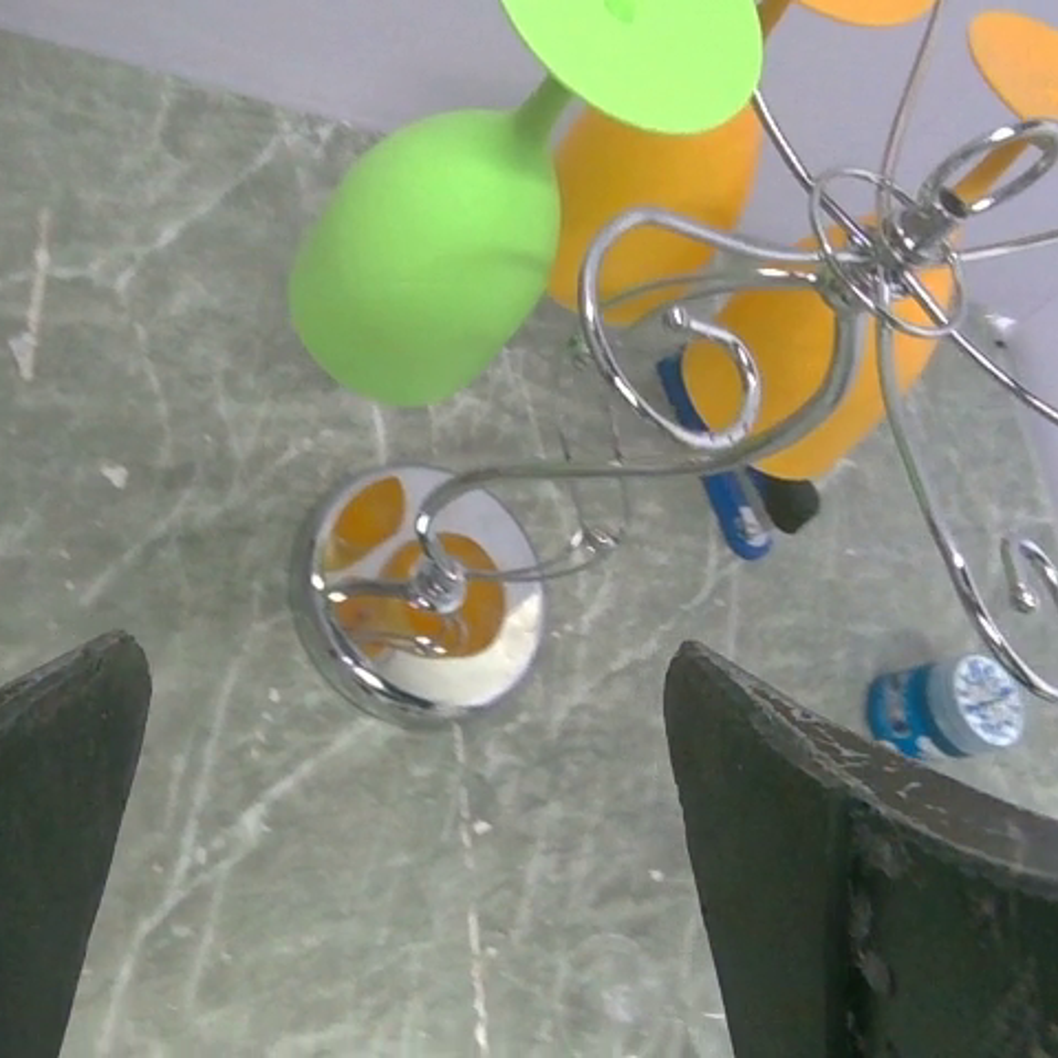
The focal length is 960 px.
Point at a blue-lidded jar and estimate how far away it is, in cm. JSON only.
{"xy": [948, 704], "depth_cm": 59.1}
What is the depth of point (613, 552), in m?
0.597
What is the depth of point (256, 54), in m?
0.574
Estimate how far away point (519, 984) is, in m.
0.475
